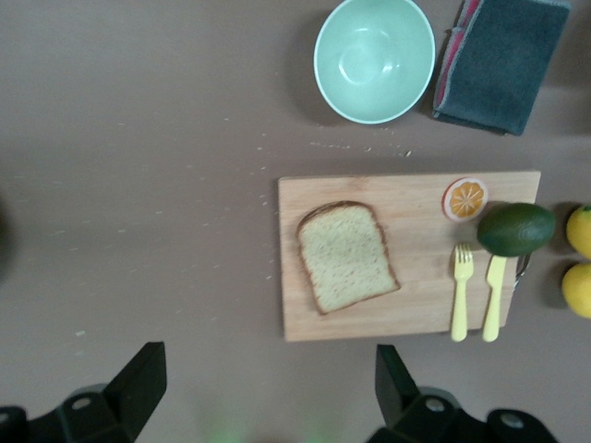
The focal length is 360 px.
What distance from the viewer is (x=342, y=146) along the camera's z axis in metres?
0.429

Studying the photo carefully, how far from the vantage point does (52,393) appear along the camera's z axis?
20.96 inches

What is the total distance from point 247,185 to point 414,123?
0.214 metres

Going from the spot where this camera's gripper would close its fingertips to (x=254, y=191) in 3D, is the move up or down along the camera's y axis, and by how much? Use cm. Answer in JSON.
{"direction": "up", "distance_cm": 9.9}

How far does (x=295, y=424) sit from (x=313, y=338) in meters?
0.188

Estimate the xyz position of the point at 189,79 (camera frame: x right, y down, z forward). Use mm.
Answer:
(-119, -157, 390)

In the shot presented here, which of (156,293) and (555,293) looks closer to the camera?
(156,293)

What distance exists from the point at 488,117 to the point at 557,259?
25.4 cm

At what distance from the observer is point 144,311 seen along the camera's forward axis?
0.493 m

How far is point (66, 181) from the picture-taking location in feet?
1.381

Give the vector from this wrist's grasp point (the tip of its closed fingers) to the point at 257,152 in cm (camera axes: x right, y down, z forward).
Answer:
(-3.7, -14.3, 26.1)

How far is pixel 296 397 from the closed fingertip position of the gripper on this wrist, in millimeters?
461

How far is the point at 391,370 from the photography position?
0.409ft

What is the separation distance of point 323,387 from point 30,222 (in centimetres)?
47.1

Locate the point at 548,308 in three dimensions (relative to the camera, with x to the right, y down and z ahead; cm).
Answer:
(38.0, 13.0, 53.7)

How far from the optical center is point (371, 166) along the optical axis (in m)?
0.441

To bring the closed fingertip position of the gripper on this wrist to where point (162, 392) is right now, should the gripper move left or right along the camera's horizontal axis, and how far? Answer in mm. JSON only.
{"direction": "left", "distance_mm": 45}

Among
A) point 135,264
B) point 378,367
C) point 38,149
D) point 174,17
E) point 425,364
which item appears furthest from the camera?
point 425,364

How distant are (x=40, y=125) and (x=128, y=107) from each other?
102 mm

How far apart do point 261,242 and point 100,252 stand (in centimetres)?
20.8

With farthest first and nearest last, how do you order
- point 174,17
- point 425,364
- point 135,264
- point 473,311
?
point 425,364
point 473,311
point 135,264
point 174,17

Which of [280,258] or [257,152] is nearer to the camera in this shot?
[257,152]

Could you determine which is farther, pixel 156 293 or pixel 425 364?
pixel 425 364

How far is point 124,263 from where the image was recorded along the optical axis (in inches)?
18.30

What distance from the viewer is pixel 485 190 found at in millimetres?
443

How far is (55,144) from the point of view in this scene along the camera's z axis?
40.5cm

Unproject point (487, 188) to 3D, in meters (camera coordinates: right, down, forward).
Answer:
(0.236, -0.043, 0.443)
